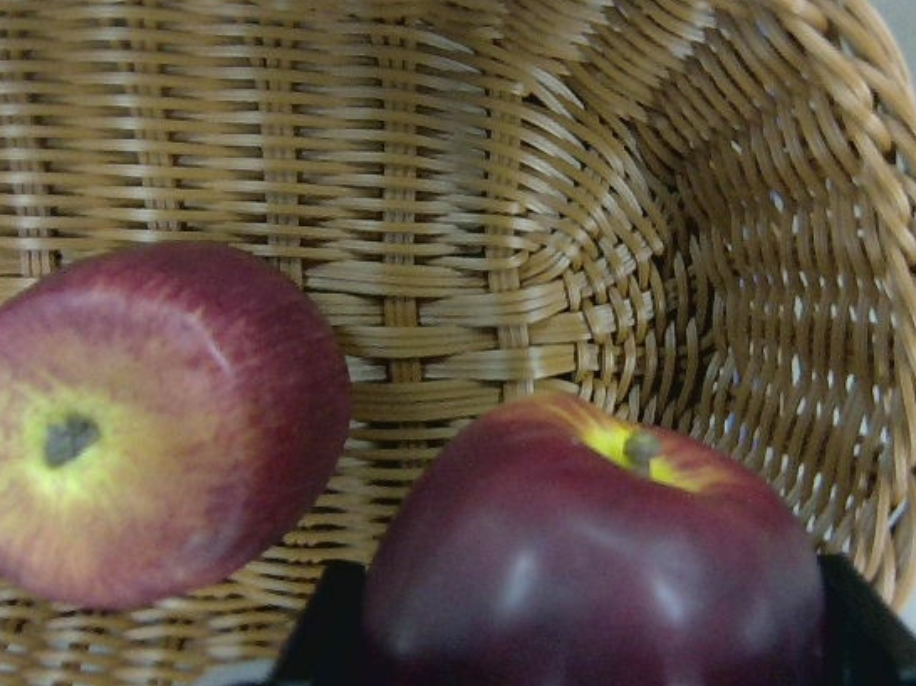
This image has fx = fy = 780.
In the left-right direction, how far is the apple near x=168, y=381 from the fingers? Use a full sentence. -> Centering the tool tip on the apple near x=168, y=381 calls for a sideways translation of 79 millimetres left.
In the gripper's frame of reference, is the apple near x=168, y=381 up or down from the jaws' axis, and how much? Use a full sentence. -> Relative to where the jaws point in the wrist view, the apple near x=168, y=381 is 44 millimetres up.
